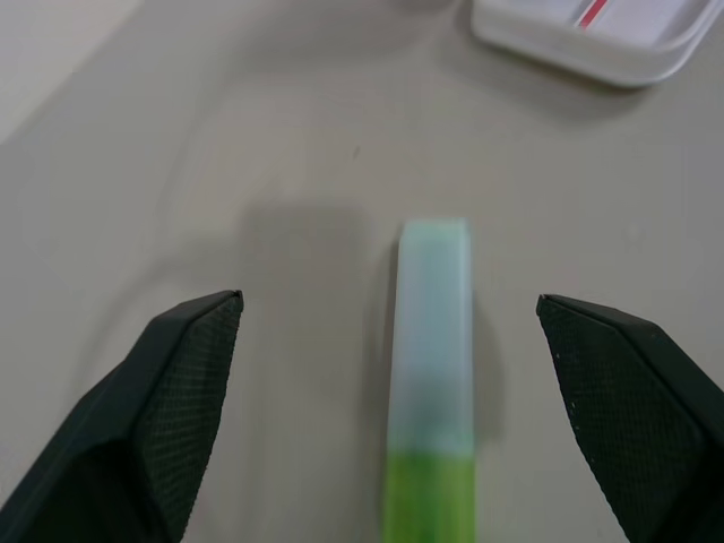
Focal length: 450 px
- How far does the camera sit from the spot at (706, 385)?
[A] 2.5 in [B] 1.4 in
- [A] 2.5 in
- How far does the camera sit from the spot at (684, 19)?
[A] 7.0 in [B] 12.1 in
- [A] 7.0 in
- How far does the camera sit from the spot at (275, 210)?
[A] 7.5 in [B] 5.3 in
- [A] 7.5 in
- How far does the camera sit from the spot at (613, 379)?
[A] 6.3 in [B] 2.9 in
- [B] 2.9 in
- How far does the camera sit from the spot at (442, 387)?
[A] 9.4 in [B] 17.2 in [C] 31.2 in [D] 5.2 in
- [D] 5.2 in
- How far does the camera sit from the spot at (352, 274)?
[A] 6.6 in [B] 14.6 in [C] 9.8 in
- [A] 6.6 in
